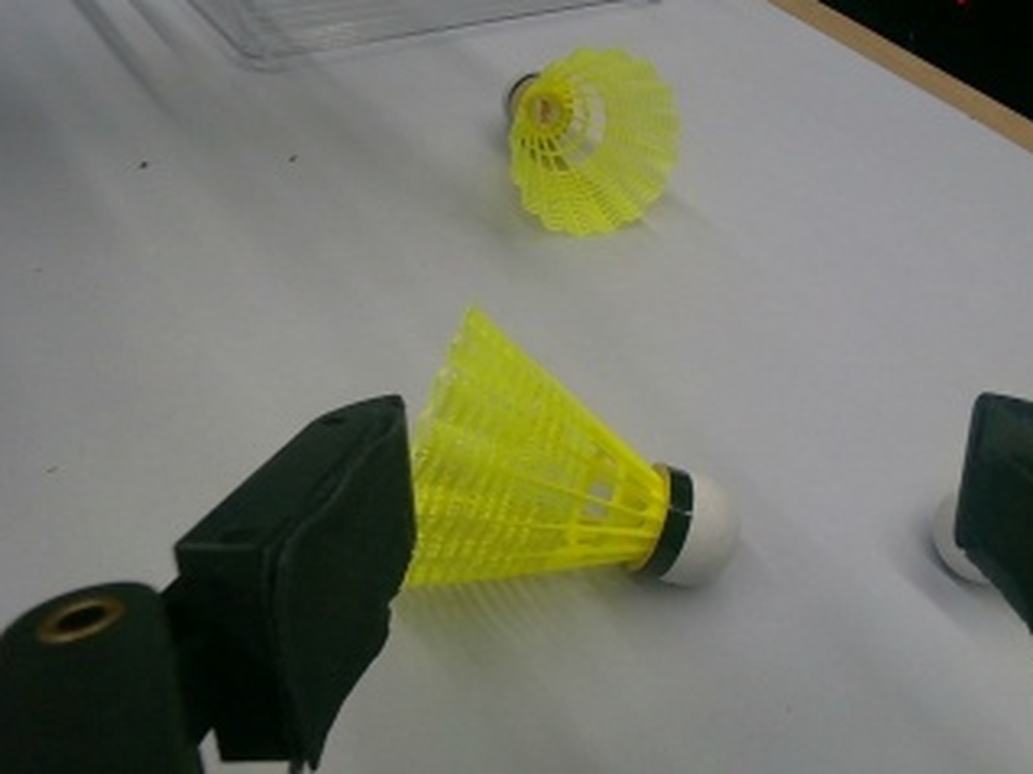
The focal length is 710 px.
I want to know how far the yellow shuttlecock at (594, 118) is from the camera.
Somewhere near 27.4 cm.
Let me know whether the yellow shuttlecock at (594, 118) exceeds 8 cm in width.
No
